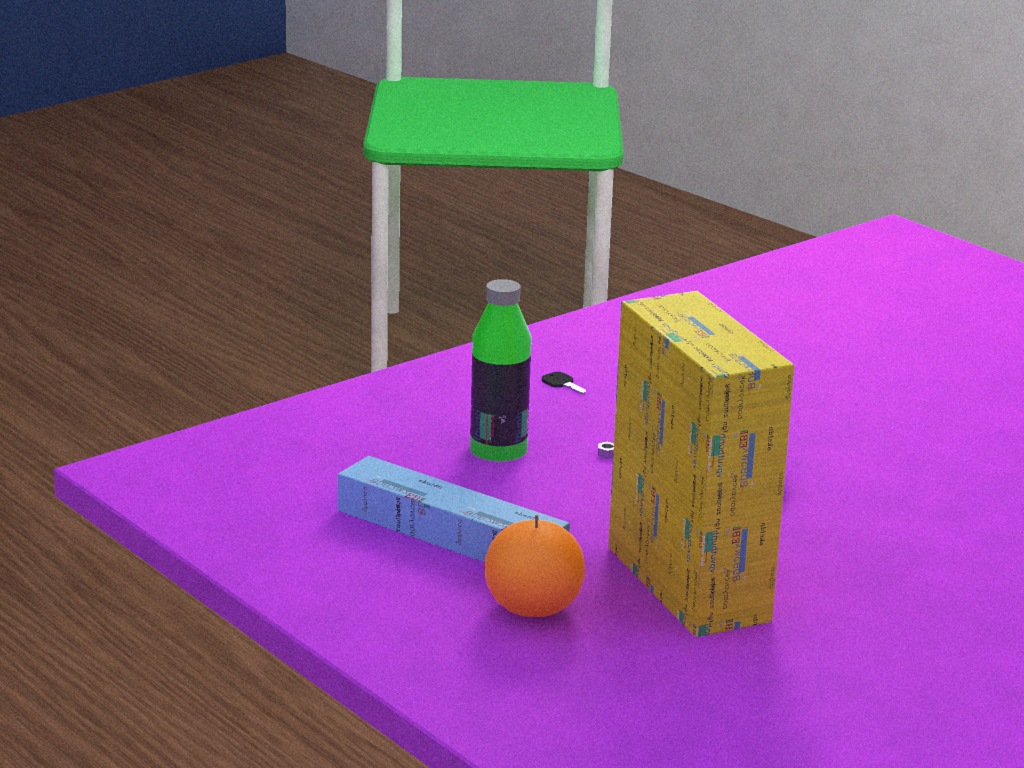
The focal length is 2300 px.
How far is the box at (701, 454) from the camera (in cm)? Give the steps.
Real size: about 26.3 cm
Edges: (692, 633), (709, 300)
Apparent size = sqrt((709 - 692)^2 + (633 - 300)^2) = 333 px
Depth = focal length * real size / apparent size = 2300 * 26.3 / 333 = 181.7 cm
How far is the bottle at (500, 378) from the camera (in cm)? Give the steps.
Real size: about 16.6 cm
Edges: (498, 460), (503, 279)
Apparent size = sqrt((503 - 498)^2 + (460 - 279)^2) = 181 px
Depth = focal length * real size / apparent size = 2300 * 16.6 / 181 = 210.9 cm
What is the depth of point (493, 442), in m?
2.059
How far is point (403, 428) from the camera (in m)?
2.123
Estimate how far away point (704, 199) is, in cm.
502.7
